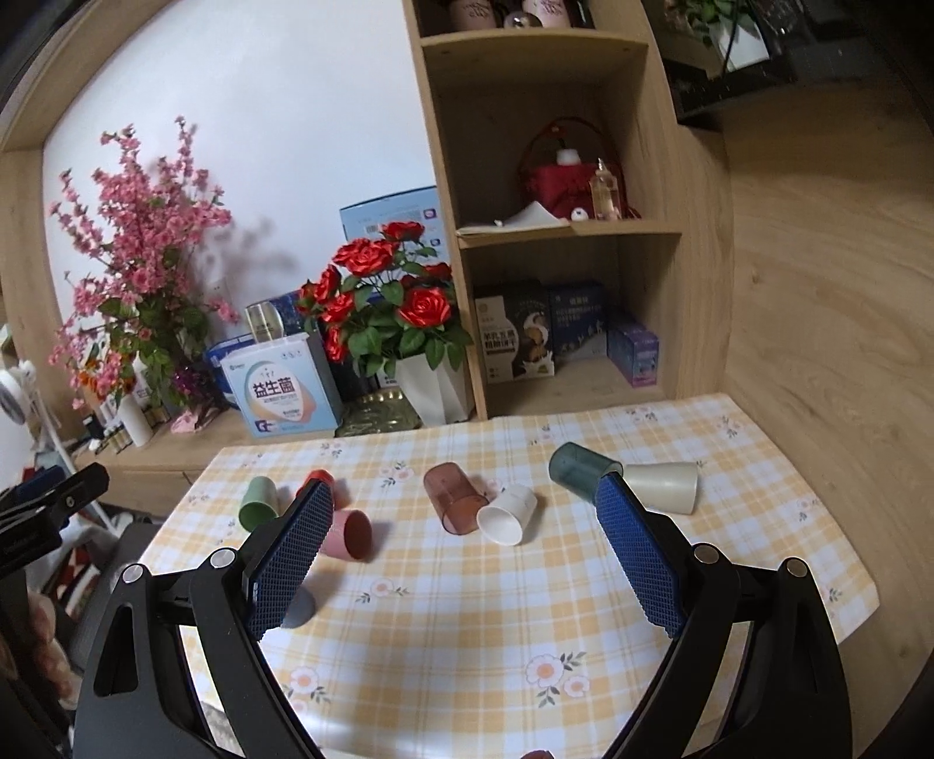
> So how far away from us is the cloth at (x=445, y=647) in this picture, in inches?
12.5 inches
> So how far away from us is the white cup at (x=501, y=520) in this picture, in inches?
17.7 inches
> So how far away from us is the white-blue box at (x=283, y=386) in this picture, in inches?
31.1 inches
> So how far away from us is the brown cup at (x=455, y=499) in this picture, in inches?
17.4 inches
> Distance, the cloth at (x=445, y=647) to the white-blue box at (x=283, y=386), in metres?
0.684 metres
